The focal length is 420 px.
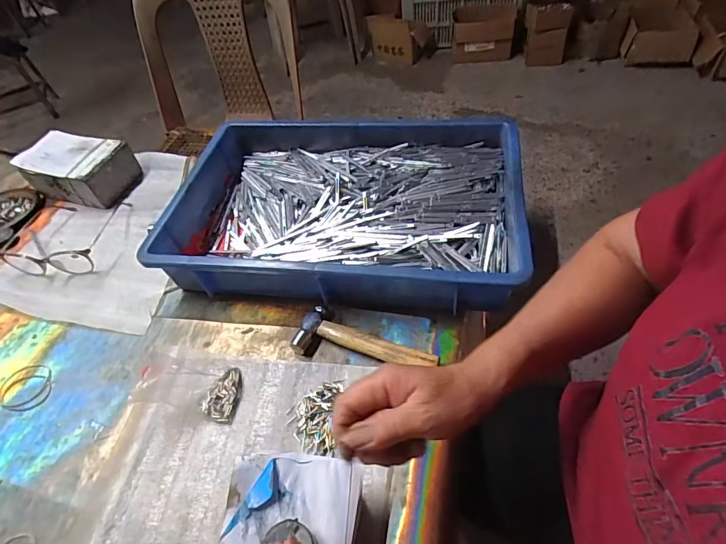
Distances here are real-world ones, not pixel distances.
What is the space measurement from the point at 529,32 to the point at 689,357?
158.8cm

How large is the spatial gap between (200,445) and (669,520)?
0.369 meters

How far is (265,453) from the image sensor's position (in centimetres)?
35.1

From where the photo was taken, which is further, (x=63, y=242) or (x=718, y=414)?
(x=63, y=242)

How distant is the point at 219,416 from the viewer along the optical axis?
0.421m

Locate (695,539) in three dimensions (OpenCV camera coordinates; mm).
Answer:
(161, 129, 205)

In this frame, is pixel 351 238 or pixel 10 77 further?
pixel 10 77

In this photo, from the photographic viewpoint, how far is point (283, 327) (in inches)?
19.08

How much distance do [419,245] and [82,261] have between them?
442mm

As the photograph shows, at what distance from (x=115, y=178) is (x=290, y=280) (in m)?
0.384

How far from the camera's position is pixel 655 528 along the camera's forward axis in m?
0.226

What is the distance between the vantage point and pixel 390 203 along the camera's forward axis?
21.14 inches

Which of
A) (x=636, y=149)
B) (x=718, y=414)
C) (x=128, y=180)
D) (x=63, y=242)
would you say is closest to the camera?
(x=718, y=414)

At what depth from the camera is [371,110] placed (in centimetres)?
166.7

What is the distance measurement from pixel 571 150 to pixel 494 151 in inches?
36.62

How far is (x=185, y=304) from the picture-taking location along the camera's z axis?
0.522 m

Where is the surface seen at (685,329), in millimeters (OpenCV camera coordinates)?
(177, 31, 233)

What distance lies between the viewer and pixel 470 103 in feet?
5.150

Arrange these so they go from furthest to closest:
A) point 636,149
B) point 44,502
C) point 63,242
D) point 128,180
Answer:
point 636,149 > point 128,180 > point 63,242 > point 44,502

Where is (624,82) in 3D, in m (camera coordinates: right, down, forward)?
(0.904, -0.654, 1.461)

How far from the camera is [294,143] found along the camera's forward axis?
65.0 cm

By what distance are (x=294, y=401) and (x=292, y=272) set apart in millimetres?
133

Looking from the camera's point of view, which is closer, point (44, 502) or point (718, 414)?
point (718, 414)
